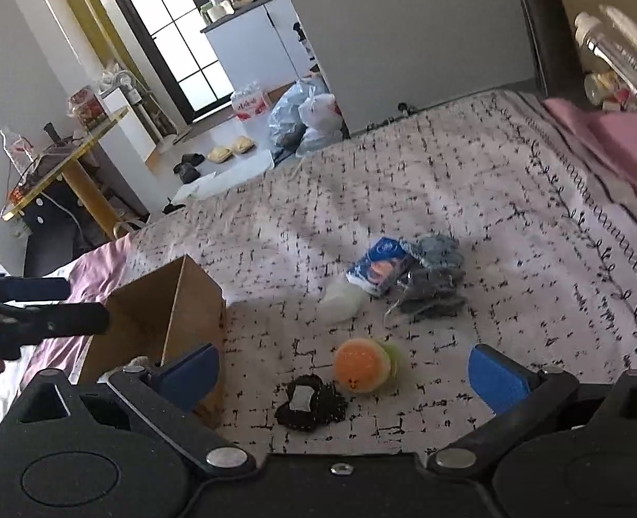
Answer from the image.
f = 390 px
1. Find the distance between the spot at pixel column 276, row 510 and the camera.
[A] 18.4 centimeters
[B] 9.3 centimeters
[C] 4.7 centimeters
[C] 4.7 centimeters
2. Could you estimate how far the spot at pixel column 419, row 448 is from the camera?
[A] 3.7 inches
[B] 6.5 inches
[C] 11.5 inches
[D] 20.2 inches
[C] 11.5 inches
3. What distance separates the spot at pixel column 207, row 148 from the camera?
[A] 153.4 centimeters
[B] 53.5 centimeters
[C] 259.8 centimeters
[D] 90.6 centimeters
[C] 259.8 centimeters
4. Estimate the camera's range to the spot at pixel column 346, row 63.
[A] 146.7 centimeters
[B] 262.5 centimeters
[A] 146.7 centimeters
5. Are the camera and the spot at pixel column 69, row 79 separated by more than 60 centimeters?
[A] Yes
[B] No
[A] Yes
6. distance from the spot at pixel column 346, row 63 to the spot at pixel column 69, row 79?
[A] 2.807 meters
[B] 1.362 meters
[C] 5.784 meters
[B] 1.362 meters
